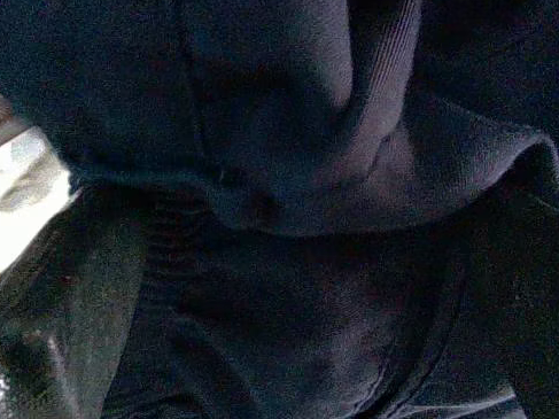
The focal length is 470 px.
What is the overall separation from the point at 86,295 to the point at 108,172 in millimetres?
26

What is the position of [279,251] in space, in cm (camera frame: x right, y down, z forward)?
(0.0, 0.8, 9.4)

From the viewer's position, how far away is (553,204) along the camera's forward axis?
8.3 cm

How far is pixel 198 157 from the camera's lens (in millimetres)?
76

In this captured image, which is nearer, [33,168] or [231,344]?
[231,344]

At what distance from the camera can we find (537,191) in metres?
0.09

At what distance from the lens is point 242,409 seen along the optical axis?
0.12 m

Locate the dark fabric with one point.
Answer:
(279, 145)

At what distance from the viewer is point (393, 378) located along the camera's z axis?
0.11 metres

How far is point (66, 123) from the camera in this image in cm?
7.9

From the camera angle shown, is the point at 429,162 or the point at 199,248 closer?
the point at 429,162

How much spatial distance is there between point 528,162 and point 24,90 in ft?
0.29

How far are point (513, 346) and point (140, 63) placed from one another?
0.08 meters

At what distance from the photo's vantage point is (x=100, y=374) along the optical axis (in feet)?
0.24

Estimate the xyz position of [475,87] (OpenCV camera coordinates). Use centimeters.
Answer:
(4.0, -2.5, 9.4)

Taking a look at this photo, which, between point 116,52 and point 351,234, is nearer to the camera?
point 116,52

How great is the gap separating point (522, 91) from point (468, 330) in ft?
0.17

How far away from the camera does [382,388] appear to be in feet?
0.38
